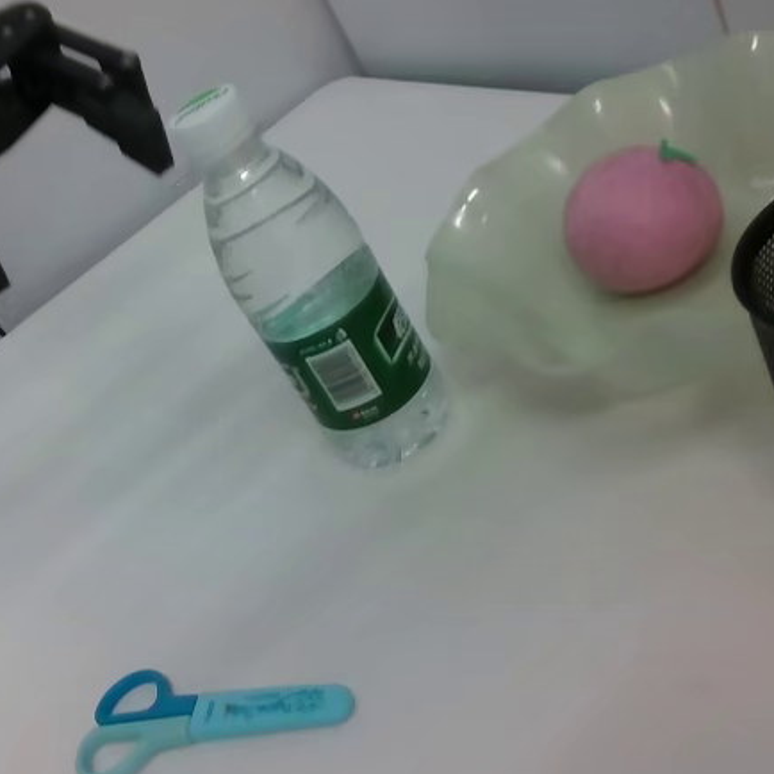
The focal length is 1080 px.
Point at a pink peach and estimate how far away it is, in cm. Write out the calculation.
Location: (642, 223)
Endpoints: (610, 155), (675, 284)
Apparent size = √((675 − 610)² + (284 − 155)²) = 144 px
Actual size ≈ 6.2 cm
Depth = focal length × actual size / apparent size = 1080 × 6.2 / 144 = 46.5 cm
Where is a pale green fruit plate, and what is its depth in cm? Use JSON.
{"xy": [512, 307], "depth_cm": 49.1}
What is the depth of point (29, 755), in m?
0.462
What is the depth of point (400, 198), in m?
0.681
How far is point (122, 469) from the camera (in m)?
0.603
